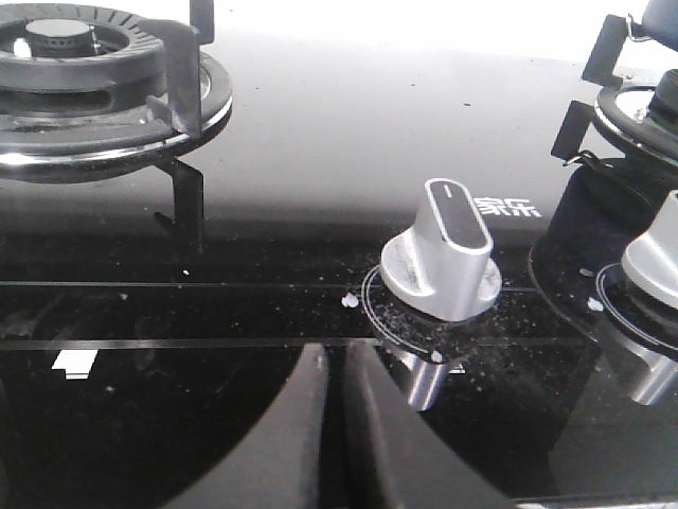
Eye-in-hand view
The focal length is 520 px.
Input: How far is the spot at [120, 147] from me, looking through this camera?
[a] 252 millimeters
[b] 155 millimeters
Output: a
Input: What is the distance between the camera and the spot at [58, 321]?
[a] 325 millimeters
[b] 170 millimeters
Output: b
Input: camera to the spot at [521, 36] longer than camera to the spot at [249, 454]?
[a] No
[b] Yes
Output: b
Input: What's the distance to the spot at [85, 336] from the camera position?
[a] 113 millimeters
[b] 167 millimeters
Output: b
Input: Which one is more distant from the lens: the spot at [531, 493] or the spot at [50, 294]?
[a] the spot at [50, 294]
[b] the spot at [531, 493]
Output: a
